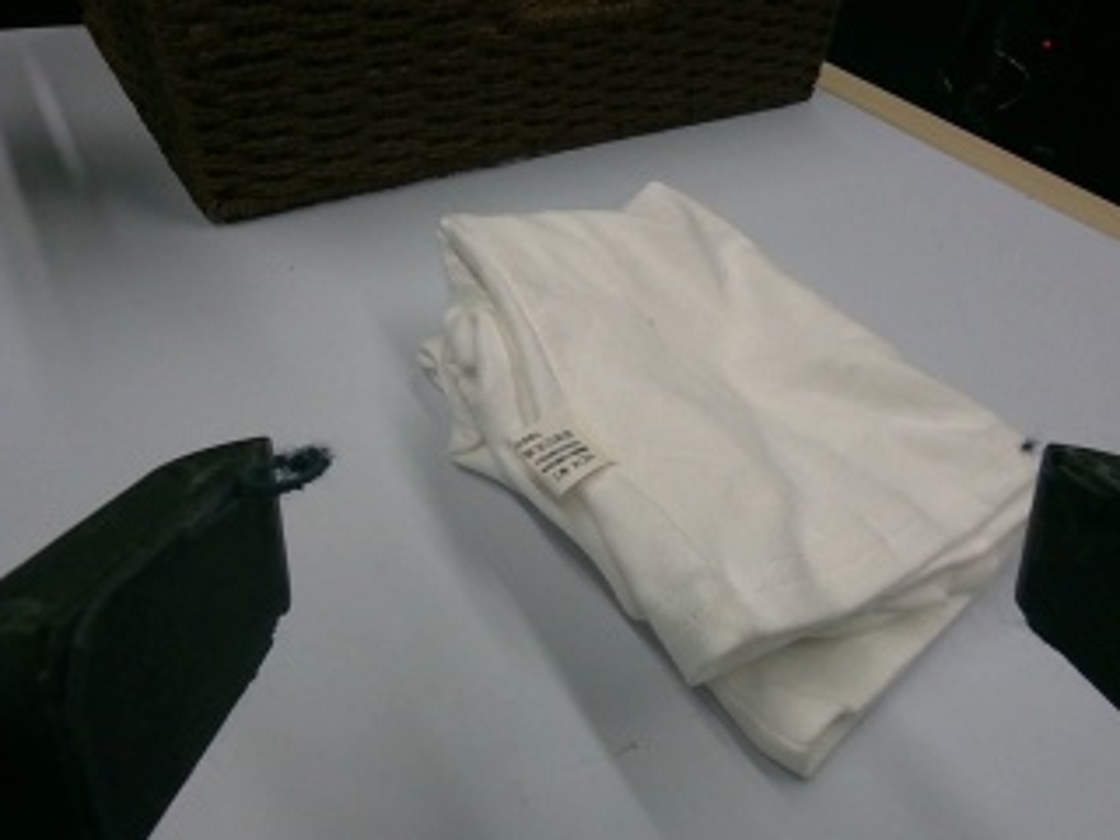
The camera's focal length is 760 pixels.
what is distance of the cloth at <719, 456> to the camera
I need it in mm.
199 mm
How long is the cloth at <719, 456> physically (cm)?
18.9 cm
